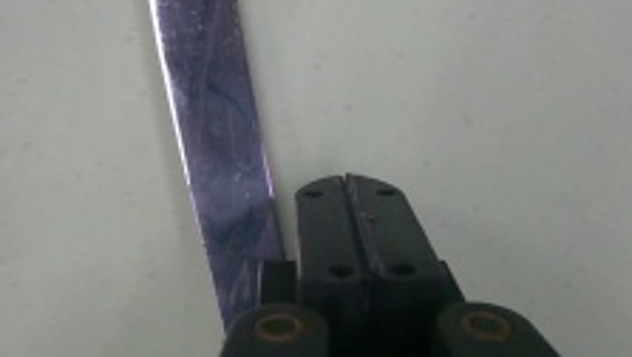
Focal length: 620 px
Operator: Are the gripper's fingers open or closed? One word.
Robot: Closed
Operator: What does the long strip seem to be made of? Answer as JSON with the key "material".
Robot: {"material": "metal"}
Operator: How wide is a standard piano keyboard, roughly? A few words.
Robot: About 1.2 metres
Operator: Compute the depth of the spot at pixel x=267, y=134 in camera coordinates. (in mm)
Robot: 97
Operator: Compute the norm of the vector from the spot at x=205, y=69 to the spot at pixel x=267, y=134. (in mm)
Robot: 15
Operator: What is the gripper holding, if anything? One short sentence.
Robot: The gripper doesn't appear to be holding anything.
